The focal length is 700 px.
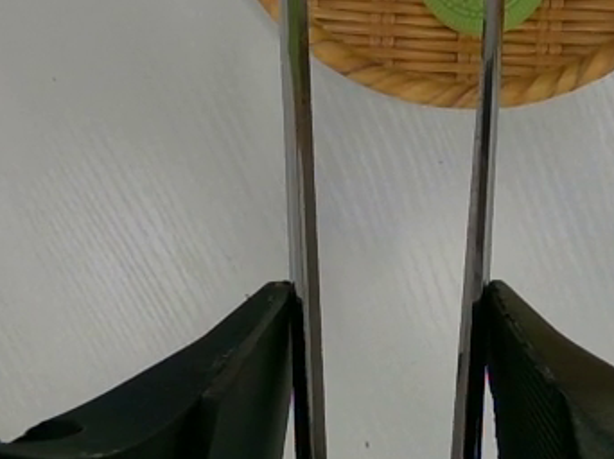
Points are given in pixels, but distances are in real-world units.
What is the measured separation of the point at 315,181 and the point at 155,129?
2.49 inches

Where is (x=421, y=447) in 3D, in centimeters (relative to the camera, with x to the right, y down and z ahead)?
(4.8, 9.1, 29.1)

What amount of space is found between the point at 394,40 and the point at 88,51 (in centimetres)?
11.4

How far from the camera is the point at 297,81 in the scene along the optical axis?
255 millimetres

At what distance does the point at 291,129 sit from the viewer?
10.30 inches

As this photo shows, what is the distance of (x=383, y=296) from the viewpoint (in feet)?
0.905

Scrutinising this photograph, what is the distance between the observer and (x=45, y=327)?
0.298 m

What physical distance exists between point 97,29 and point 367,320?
0.490 ft

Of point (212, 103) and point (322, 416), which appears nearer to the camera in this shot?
point (212, 103)

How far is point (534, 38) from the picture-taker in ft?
0.750

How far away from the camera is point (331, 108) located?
25.9 cm

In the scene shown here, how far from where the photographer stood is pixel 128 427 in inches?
3.09

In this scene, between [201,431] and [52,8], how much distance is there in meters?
0.223

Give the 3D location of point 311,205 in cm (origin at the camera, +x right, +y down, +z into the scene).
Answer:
(0.2, -0.9, 26.9)

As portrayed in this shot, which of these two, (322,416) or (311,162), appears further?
(322,416)

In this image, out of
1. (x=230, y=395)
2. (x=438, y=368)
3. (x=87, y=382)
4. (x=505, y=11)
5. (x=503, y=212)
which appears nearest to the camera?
(x=230, y=395)

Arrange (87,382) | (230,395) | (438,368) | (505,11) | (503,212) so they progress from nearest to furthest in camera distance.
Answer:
(230,395), (505,11), (503,212), (438,368), (87,382)

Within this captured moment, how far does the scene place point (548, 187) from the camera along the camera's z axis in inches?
10.09

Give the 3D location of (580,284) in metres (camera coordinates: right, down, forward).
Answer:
(0.107, 0.021, 0.264)

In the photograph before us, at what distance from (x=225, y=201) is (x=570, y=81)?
134 millimetres

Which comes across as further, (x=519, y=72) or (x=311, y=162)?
(x=311, y=162)

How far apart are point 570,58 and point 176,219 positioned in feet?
0.515

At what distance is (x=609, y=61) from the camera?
0.724 ft
